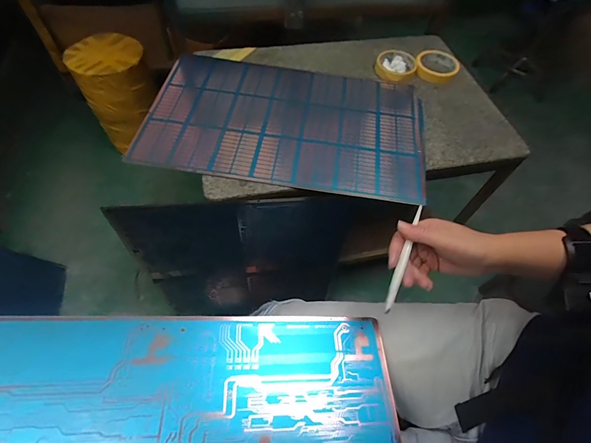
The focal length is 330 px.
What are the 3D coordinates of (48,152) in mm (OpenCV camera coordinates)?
(-920, -256, 1212)

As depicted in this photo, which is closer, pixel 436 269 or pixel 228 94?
pixel 436 269

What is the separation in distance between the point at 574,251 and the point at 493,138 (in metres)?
0.369

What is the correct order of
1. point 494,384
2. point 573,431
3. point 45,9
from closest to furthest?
point 573,431 → point 494,384 → point 45,9

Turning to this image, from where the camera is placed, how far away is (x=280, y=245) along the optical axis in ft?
2.169

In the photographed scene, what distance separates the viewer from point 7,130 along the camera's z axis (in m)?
1.173

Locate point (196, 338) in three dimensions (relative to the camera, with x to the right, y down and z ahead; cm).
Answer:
(-11.7, 13.8, 38.6)

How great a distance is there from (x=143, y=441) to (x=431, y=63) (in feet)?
2.965

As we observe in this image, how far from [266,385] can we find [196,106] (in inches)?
19.50

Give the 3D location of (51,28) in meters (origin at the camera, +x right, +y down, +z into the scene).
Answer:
(-0.795, -0.630, 1.062)

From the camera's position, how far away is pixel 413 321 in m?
0.464

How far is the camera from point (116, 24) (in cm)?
107.2

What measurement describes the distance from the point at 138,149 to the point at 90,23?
845 millimetres

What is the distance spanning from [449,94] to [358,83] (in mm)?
218

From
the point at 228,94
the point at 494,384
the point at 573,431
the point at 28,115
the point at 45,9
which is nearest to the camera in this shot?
the point at 573,431

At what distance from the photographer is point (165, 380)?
14.06 inches

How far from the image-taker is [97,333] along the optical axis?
37.4cm

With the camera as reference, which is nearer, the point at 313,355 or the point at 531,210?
the point at 313,355

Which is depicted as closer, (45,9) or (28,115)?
(45,9)

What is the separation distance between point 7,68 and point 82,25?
0.341 meters

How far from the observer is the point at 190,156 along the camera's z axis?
55.6cm

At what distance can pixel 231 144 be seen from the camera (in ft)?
1.895

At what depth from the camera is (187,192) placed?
41.50 inches
